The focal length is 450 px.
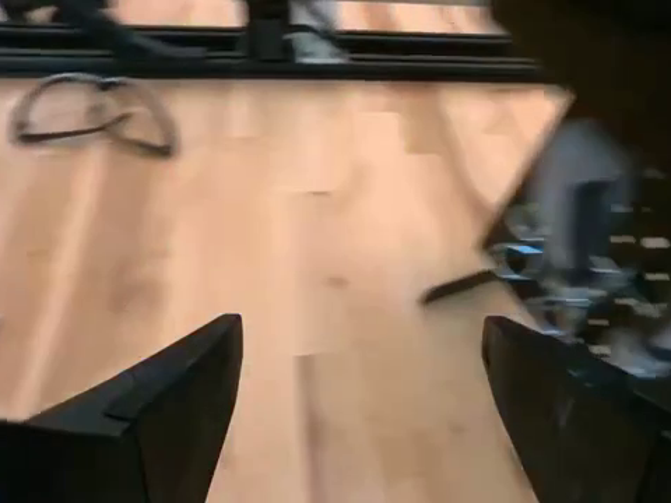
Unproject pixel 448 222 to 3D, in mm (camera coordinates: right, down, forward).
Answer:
(99, -25, 400)

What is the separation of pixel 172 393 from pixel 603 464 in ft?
0.216

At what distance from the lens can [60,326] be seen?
0.306m

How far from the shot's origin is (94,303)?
0.319 m

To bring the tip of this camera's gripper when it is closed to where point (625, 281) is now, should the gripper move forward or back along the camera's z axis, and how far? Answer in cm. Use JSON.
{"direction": "forward", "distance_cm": 13.9}

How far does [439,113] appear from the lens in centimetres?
49.0

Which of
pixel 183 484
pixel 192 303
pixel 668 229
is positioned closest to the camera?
pixel 183 484

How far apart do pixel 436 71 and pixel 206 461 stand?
52.3cm

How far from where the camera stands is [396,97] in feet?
1.640

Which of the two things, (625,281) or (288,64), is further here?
(288,64)

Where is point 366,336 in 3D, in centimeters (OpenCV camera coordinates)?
(2.2, 6.2, 32.8)

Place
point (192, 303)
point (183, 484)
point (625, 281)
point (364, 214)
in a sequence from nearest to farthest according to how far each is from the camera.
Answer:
point (183, 484)
point (625, 281)
point (192, 303)
point (364, 214)

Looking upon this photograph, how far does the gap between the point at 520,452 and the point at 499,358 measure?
0.019 m

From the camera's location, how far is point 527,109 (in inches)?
20.13

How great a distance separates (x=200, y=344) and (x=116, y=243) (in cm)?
30.6

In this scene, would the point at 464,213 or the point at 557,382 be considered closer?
the point at 557,382

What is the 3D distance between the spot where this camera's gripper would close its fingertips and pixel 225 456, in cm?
20.8

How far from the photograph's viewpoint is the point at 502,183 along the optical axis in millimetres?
438

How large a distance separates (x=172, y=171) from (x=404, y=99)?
261 mm

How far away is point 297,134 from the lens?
447mm

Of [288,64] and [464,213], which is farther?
[288,64]

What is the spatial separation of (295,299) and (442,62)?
0.353 metres

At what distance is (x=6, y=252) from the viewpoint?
1.100 ft

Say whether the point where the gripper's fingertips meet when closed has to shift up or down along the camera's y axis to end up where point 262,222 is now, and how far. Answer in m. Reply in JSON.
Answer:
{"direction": "up", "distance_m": 0.043}

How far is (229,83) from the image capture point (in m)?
0.484

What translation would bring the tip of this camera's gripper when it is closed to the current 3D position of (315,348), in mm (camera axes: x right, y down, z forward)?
(-22, 50, 210)

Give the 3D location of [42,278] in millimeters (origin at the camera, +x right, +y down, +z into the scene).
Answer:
(-219, 20, 326)
